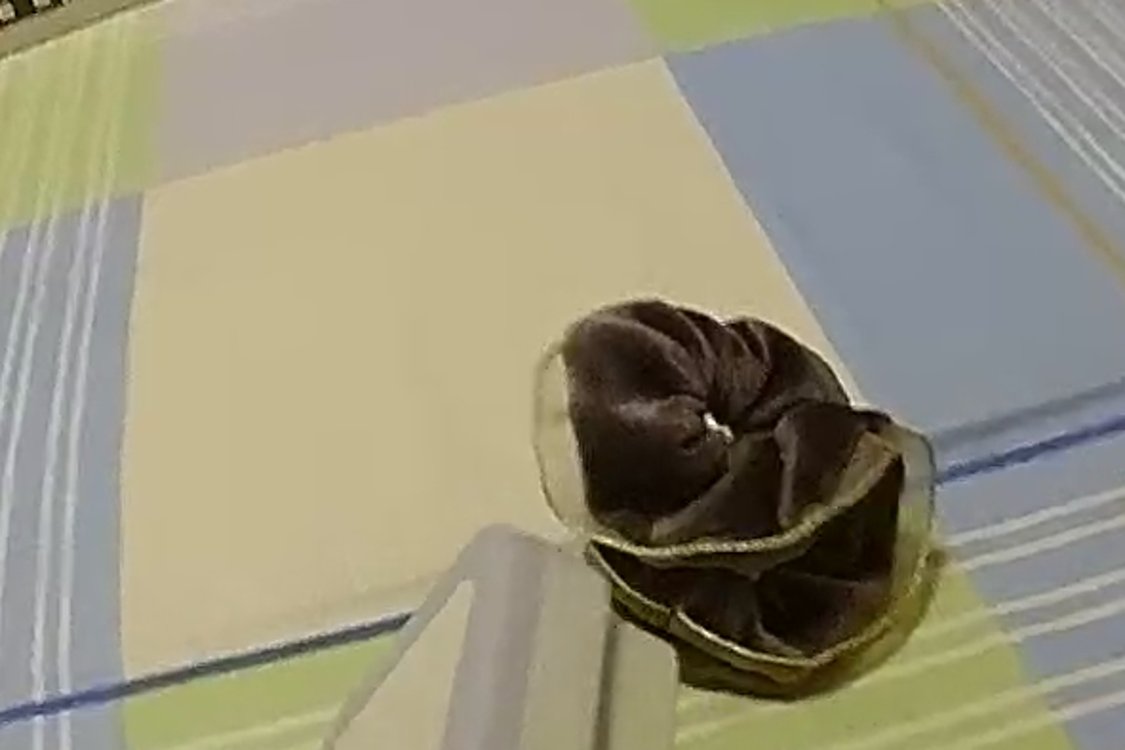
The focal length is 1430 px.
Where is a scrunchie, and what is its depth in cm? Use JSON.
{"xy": [756, 516], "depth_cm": 21.1}
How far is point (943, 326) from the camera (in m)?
0.279
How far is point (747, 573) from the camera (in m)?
0.213
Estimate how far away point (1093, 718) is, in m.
0.207
